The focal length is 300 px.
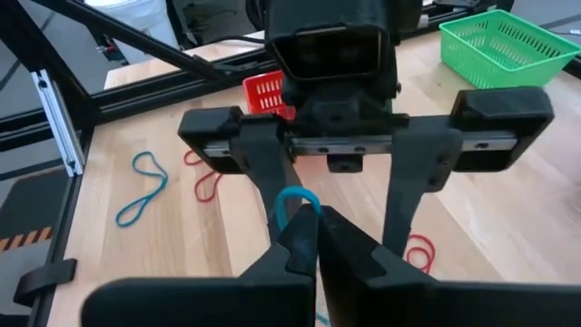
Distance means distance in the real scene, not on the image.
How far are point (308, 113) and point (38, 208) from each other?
43.0 cm

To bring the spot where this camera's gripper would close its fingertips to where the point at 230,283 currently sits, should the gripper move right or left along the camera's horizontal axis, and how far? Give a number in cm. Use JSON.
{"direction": "left", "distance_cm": 1.8}

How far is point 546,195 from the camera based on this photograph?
0.31 meters

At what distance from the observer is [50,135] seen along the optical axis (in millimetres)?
476

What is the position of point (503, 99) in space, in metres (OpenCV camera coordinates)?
(0.092, -0.028, 0.127)

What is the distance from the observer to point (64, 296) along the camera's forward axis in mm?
298

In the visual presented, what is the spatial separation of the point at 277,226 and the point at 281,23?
0.09m

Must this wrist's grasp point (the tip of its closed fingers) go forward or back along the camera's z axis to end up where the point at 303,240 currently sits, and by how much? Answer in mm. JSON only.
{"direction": "back", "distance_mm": 34}

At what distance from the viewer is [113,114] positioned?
0.49m

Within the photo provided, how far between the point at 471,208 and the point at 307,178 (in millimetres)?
182

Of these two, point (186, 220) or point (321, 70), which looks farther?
point (186, 220)

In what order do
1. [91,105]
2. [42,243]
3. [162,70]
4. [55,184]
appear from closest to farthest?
[42,243], [55,184], [91,105], [162,70]

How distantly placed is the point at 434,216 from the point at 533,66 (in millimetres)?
247

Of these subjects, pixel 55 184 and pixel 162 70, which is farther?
pixel 162 70

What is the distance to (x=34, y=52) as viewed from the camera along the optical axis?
392 millimetres

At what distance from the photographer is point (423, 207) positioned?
12.49 inches

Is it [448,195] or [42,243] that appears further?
[42,243]

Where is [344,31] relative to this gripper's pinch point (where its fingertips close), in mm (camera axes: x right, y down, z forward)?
(10, -70, 4)

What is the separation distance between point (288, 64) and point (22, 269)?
40.0 cm

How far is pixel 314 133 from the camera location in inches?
6.44

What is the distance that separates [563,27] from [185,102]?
2761 mm

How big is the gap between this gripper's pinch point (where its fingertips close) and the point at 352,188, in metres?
0.24

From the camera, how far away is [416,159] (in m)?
0.13

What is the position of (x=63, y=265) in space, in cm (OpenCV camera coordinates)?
(-24.8, 10.9, 31.4)

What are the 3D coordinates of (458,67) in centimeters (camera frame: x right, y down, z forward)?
(25.8, -15.0, 45.2)

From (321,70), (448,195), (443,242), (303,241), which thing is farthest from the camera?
(448,195)

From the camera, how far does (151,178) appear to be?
394 mm
